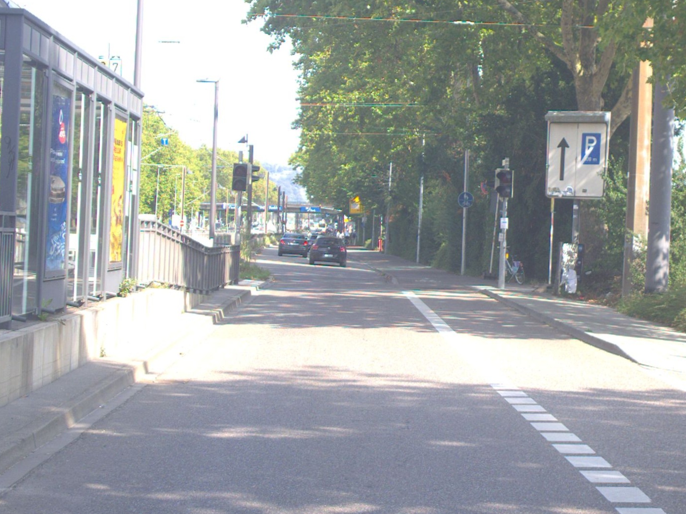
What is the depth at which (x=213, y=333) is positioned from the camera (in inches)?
898

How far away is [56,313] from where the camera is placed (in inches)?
596

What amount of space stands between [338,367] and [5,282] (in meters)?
5.65

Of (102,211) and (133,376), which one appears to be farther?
(102,211)

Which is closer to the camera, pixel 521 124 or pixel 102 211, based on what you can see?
pixel 102 211

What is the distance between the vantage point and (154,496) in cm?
917

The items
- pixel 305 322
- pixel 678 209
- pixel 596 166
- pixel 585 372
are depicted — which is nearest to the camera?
pixel 585 372

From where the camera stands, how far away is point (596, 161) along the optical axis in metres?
39.3

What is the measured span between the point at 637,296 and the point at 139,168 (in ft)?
52.4

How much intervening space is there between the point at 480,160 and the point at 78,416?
183 feet

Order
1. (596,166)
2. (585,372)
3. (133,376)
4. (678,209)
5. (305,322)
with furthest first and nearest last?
(596,166), (678,209), (305,322), (585,372), (133,376)

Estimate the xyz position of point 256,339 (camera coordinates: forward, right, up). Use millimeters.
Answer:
(21813, -1104, -1052)

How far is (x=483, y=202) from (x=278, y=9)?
25226 mm

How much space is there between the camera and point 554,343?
2181cm

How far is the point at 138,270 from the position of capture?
67.9 ft

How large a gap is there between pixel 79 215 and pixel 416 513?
818 cm

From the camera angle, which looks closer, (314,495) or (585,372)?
(314,495)

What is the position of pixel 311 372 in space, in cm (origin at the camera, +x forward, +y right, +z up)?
(1715, -32, -115)

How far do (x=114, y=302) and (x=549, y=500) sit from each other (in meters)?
9.26

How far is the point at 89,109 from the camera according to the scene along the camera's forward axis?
16.5 meters

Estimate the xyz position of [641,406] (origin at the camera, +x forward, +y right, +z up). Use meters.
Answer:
(14.31, 2.51, -1.25)

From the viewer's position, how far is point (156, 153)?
72.1ft

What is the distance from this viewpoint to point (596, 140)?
39.4m
